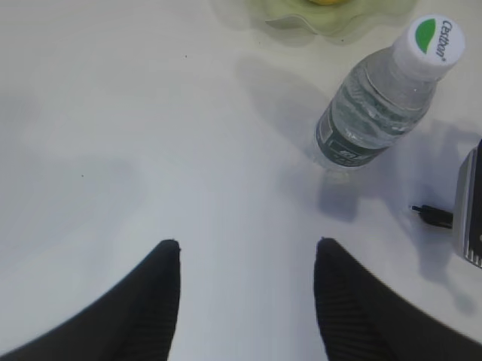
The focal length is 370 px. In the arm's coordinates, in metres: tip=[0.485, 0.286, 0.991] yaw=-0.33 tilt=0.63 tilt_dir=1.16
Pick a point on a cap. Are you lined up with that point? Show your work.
Cap: pixel (431, 47)
Where the gripper would land if it went straight down: (230, 266)
Error right in the picture: about 0.095 m
Error up in the picture: about 0.109 m
Picture right, in the arm's axes = (cos(yaw), sin(yaw)) = (cos(-0.33), sin(-0.33)) = (0.946, -0.324)
Picture up, in the arm's axes = (-sin(yaw), cos(yaw)) = (0.324, 0.946)
Move = error right * picture right + error up * picture up = 0.095 * (0.946, -0.324) + 0.109 * (0.324, 0.946) = (0.125, 0.072) m
New position = tip + move = (0.485, 0.286) + (0.125, 0.072) = (0.610, 0.358) m
Length of the move = sqrt(0.125^2 + 0.072^2) = 0.144 m
Lined up (within 0.02 m)? 0.144 >= 0.02, so no
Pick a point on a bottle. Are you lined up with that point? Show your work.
Bottle: pixel (384, 97)
Where the gripper would land if it went straight down: (230, 266)
Error right in the picture: about 0.088 m
Error up in the picture: about 0.100 m
Picture right, in the arm's axes = (cos(yaw), sin(yaw)) = (cos(-0.33), sin(-0.33)) = (0.946, -0.324)
Picture up, in the arm's axes = (-sin(yaw), cos(yaw)) = (0.324, 0.946)
Move = error right * picture right + error up * picture up = 0.088 * (0.946, -0.324) + 0.100 * (0.324, 0.946) = (0.116, 0.066) m
New position = tip + move = (0.485, 0.286) + (0.116, 0.066) = (0.601, 0.352) m
Length of the move = sqrt(0.116^2 + 0.066^2) = 0.133 m
Lined up (within 0.02 m)? 0.133 >= 0.02, so no
